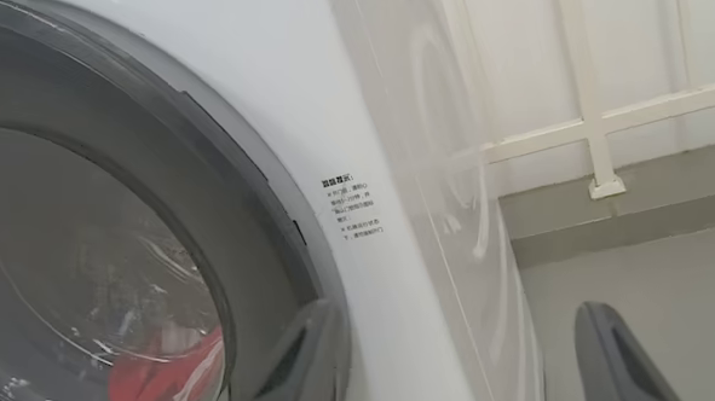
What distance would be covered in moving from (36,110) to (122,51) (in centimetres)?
8.4

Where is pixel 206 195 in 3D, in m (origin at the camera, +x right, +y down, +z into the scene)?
(-0.089, -0.003, 0.374)

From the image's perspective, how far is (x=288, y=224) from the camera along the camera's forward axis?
375mm

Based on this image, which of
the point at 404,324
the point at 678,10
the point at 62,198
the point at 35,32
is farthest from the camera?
the point at 678,10

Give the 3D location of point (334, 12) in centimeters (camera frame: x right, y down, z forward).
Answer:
(-1.2, -10.6, 35.5)

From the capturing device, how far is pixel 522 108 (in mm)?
1287

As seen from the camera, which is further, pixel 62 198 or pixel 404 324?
pixel 62 198

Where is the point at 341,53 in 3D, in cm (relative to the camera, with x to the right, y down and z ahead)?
(-0.8, -8.5, 36.0)

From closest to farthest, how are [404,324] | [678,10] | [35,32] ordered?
[35,32] → [404,324] → [678,10]

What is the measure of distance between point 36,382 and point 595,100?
3.448 ft

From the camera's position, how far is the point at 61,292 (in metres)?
0.610

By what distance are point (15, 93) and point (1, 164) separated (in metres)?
0.168

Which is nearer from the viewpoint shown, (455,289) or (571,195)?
(455,289)

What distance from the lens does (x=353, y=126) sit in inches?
14.68

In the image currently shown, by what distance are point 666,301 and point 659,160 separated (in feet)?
1.571

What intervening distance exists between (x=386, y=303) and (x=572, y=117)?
3.251ft

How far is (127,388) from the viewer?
579 mm

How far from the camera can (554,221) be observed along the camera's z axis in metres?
1.176

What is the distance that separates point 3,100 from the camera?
406 millimetres

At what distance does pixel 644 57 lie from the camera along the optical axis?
118.9 cm

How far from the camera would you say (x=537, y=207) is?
4.164 feet

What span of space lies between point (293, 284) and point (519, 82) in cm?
102.0
